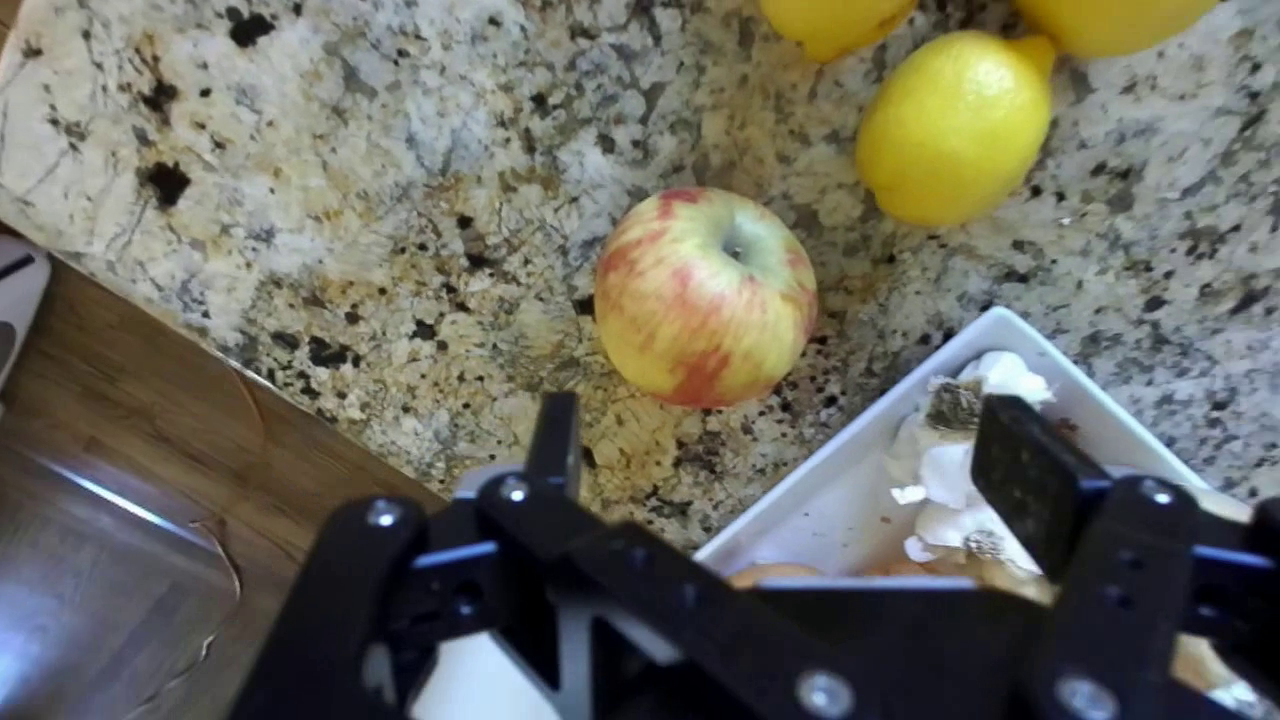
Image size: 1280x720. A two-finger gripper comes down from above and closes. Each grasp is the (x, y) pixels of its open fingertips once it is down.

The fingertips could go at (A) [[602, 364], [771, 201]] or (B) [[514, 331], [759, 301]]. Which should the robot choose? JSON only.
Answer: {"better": "A", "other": "finger_hits_object"}

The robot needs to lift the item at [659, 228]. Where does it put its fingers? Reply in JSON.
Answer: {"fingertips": [[581, 310], [833, 284]]}

